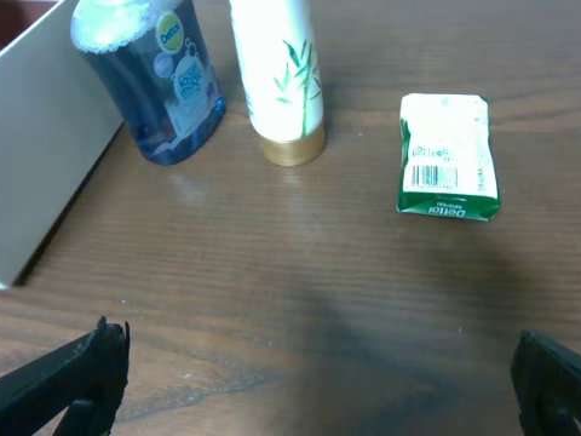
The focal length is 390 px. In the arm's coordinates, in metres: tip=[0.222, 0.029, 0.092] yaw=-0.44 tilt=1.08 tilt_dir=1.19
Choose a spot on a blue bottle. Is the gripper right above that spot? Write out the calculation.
Blue bottle: at (137, 38)
Where the gripper would land: (341, 430)
Gap right in the picture ≈ -0.102 m
Gap up in the picture ≈ 0.177 m
Picture right, in the arm's axes = (cos(yaw), sin(yaw)) = (cos(-0.44), sin(-0.44)) = (0.905, -0.426)
Picture up, in the arm's axes = (-sin(yaw), cos(yaw)) = (0.426, 0.905)
Move = gap right × picture right + gap up × picture up = -0.102 × (0.905, -0.426) + 0.177 × (0.426, 0.905) = (-0.017, 0.204) m
New position = tip + move = (0.222, 0.029) + (-0.017, 0.204) = (0.205, 0.233) m
Length of the move = √((-0.017)² + 0.204²) = 0.205 m
Lined up (within 0.02 m)? 0.205 ≥ 0.02, so no
